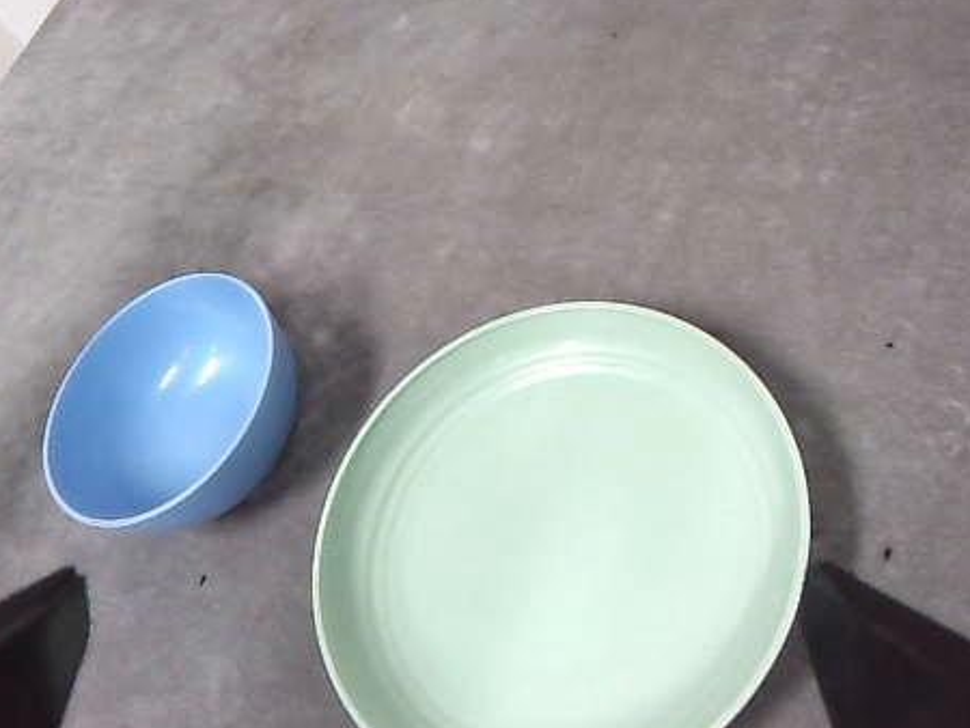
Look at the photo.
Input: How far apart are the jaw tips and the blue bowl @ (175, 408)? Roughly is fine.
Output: Around 17 in
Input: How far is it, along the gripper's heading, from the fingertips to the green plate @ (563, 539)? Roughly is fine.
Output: Around 9 in
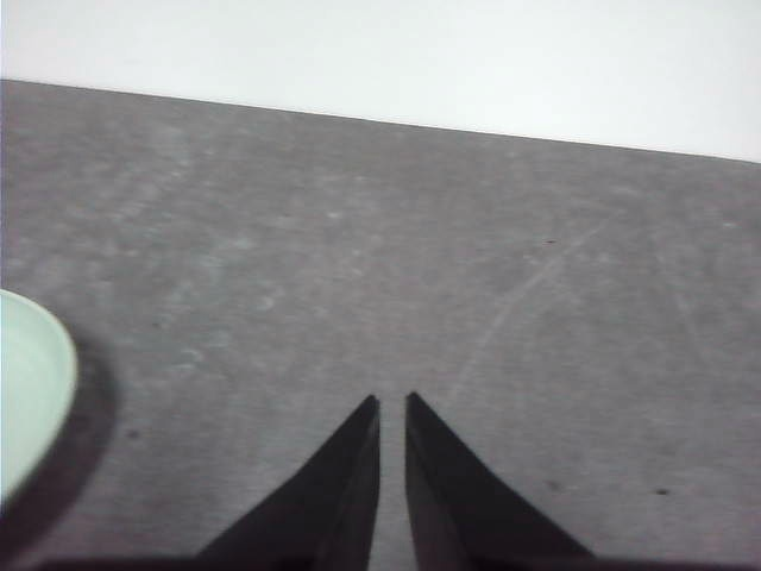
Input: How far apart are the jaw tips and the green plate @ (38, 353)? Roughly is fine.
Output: Around 9 in
